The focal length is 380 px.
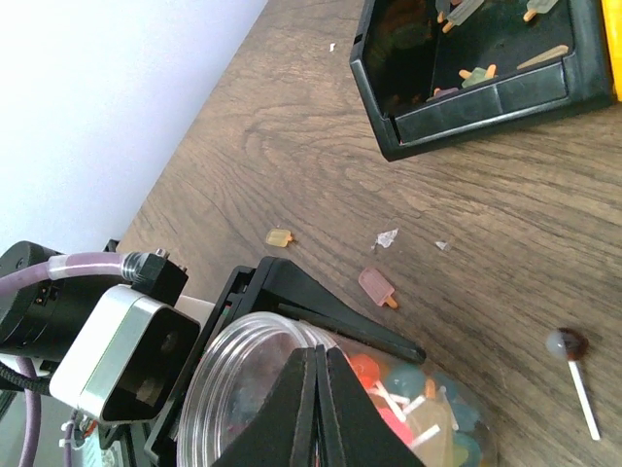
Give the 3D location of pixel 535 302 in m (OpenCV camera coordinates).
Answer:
(0.109, 0.033, 0.181)

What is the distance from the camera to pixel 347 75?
0.37 m

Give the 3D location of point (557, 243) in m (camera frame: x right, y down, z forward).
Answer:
(0.122, 0.005, 0.184)

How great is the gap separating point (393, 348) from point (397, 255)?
9.4 centimetres

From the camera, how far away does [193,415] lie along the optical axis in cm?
13.0

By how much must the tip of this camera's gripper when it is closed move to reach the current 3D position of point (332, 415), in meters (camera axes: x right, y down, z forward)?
(0.002, -0.004, -0.032)

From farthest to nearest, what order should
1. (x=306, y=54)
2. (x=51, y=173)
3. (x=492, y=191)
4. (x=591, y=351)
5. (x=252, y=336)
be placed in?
(x=51, y=173) > (x=306, y=54) > (x=492, y=191) > (x=591, y=351) > (x=252, y=336)

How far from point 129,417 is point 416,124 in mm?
205

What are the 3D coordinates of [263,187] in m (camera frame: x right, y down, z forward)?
(-0.047, -0.048, 0.396)

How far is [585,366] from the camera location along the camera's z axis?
15.8 centimetres

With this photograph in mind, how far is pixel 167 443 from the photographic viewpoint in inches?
6.86

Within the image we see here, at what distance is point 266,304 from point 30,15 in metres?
0.61

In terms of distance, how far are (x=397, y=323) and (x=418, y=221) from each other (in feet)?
0.22

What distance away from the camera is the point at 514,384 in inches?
6.81

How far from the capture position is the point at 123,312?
0.435 ft

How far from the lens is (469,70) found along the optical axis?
26.4 centimetres

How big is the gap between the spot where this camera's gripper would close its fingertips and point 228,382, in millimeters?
48

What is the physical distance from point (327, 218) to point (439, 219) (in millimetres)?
100

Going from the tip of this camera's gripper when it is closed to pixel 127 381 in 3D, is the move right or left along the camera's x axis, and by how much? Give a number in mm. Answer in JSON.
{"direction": "left", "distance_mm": 64}

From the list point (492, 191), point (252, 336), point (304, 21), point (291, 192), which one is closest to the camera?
point (252, 336)

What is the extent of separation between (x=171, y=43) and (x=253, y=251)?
46.6cm

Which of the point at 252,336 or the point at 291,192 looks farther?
the point at 291,192

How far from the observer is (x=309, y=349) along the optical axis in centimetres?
9.1

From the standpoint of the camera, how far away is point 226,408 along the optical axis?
0.13 m

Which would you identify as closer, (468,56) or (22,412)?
(468,56)

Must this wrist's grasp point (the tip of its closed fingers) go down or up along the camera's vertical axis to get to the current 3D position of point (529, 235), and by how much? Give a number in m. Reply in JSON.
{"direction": "up", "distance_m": 0.033}

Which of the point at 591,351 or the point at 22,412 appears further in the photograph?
the point at 22,412
